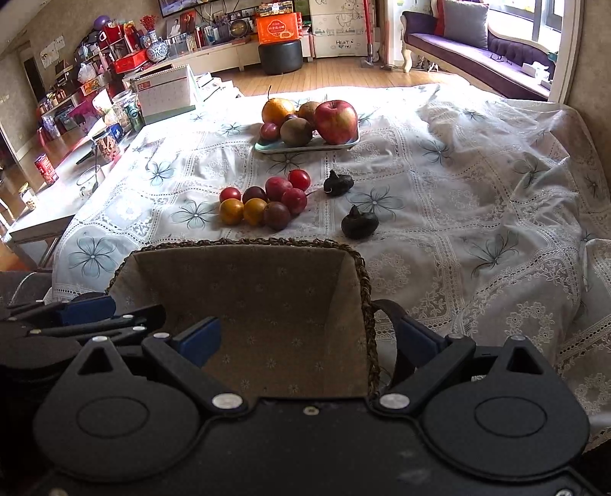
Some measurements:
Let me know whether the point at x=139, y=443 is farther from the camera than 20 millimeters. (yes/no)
Yes.
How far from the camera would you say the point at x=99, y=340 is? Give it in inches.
2.7 inches.
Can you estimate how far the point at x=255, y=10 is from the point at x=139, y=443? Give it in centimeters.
351.9 centimeters.
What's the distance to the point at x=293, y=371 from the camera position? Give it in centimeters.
25.6 centimeters.
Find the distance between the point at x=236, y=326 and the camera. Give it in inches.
11.5 inches.
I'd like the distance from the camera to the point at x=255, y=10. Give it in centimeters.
225.1 centimeters.
